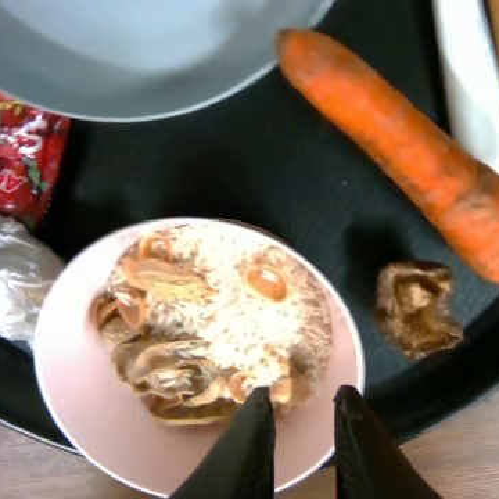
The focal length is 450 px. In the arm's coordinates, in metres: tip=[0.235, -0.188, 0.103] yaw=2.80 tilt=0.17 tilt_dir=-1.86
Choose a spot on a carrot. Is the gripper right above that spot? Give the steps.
Carrot: at (419, 144)
Going straight down, the gripper lands at: (309, 274)
Gap right in the image ≈ 0.038 m
Gap up in the image ≈ 0.051 m
Image right, in the arm's axes = (cos(yaw), sin(yaw)) = (cos(2.80), sin(2.80)) = (-0.942, 0.335)
Image up, in the arm's axes = (-sin(yaw), cos(yaw)) = (-0.335, -0.942)
Move = gap right × image right + gap up × image up = 0.038 × (-0.942, 0.335) + 0.051 × (-0.335, -0.942) = (-0.053, -0.035) m
Goal = tip + move = (0.235, -0.188) + (-0.053, -0.035) = (0.182, -0.223) m
Distance to move = √((-0.053)² + (-0.035)²) = 0.064 m
Lined up (within 0.02 m)? 0.064 ≥ 0.02, so no
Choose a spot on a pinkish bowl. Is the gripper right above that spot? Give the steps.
Pinkish bowl: at (74, 404)
Going straight down, the gripper lands at: (309, 274)
Gap right in the image ≈ -0.093 m
Gap up in the image ≈ -0.050 m
Image right, in the arm's axes = (cos(yaw), sin(yaw)) = (cos(2.80), sin(2.80)) = (-0.942, 0.335)
Image up, in the arm's axes = (-sin(yaw), cos(yaw)) = (-0.335, -0.942)
Move = gap right × image right + gap up × image up = -0.093 × (-0.942, 0.335) + (-0.050) × (-0.335, -0.942) = (0.104, 0.016) m
Goal = tip + move = (0.235, -0.188) + (0.104, 0.016) = (0.339, -0.172) m
Distance to move = √(0.104² + 0.016²) = 0.105 m
Lined up (within 0.02 m)? 0.105 ≥ 0.02, so no
